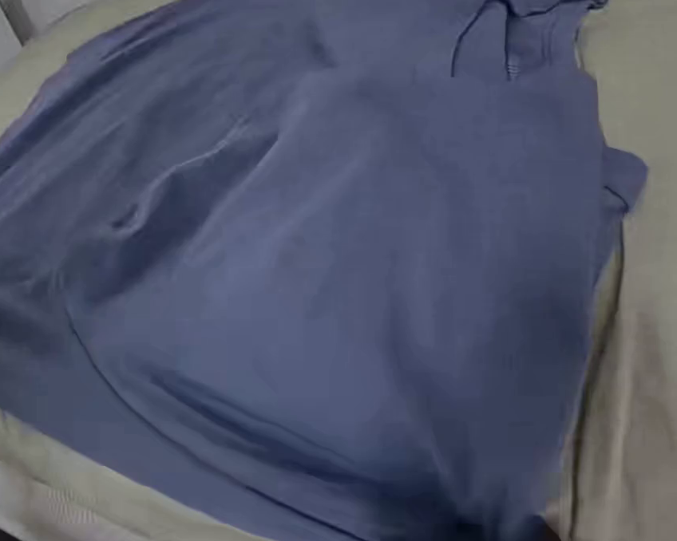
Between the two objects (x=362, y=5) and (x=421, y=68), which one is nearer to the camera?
(x=421, y=68)

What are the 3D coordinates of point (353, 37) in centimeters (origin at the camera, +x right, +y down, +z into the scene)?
(0.0, -13.9, 25.5)

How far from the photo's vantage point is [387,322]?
159mm

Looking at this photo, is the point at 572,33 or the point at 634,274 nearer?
the point at 634,274

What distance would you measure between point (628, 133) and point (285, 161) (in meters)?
0.155

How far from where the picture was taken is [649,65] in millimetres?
181

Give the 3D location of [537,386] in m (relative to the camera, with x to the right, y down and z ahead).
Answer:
(0.059, 0.035, 0.124)

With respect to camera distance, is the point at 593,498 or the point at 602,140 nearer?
the point at 593,498

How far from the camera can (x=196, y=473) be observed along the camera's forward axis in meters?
0.175

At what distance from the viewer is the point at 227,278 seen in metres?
0.200

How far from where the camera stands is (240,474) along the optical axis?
16.6 cm

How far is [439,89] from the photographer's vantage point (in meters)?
0.203

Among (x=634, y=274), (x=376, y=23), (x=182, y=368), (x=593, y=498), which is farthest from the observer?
(x=376, y=23)

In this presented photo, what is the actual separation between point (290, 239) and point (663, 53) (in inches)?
8.45

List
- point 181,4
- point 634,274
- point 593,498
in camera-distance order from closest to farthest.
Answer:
point 593,498, point 634,274, point 181,4

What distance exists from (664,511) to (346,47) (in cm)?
27.2

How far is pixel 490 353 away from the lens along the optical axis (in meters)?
0.135

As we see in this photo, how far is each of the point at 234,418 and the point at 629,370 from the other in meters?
0.148

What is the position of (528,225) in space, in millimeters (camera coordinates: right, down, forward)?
(65, -17, 148)

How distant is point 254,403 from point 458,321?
0.087m

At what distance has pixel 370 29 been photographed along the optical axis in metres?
0.255

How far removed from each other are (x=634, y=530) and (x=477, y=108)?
0.579ft

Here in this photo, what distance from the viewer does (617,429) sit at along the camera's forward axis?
11.2cm
